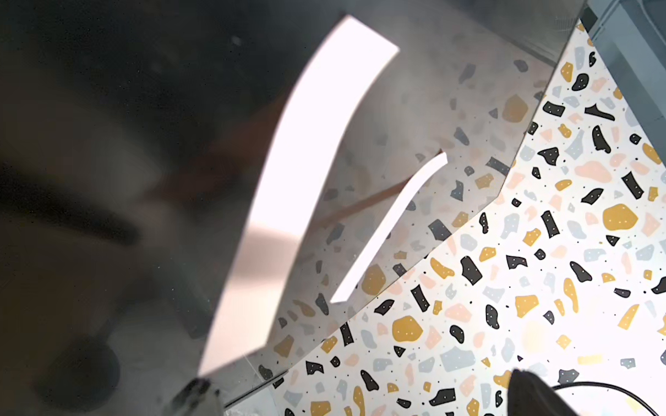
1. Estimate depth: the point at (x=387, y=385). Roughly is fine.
approx. 80 cm
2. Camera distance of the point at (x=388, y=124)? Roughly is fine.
approx. 10 cm
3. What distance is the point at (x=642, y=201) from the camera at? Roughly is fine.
approx. 68 cm
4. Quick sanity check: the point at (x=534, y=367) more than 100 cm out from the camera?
no
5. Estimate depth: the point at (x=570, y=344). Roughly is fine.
approx. 70 cm
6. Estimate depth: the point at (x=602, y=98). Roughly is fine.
approx. 70 cm
